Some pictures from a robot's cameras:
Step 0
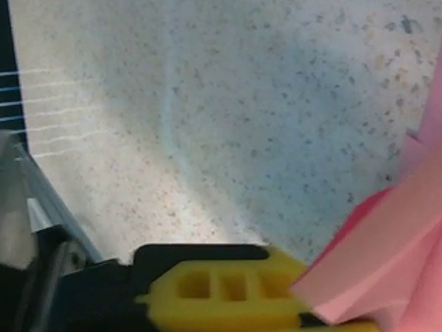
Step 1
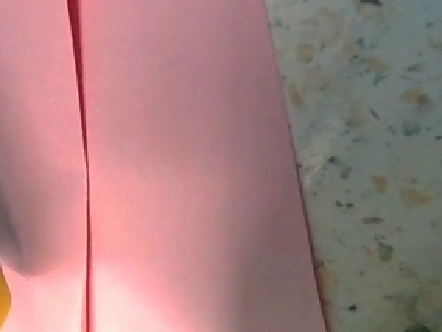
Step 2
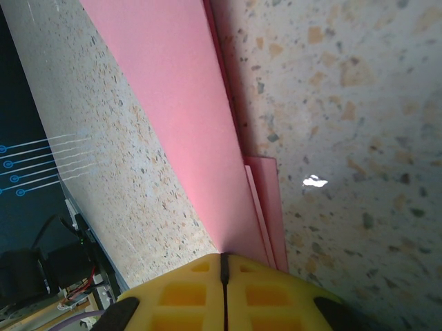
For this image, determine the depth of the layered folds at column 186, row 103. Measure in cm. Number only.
8
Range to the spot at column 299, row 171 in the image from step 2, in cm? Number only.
6
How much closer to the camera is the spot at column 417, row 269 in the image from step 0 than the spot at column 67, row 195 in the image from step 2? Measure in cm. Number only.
46
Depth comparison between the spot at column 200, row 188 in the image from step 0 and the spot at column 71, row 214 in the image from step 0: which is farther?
spot at column 71, row 214 in the image from step 0
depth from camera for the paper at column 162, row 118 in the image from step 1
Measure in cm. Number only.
9
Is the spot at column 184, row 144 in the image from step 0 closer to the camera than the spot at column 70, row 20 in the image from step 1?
no
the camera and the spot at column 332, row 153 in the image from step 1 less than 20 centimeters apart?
yes
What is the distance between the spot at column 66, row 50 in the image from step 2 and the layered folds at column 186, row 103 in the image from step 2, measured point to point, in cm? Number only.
17
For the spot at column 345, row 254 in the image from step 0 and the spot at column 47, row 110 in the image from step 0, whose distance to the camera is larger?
spot at column 47, row 110 in the image from step 0
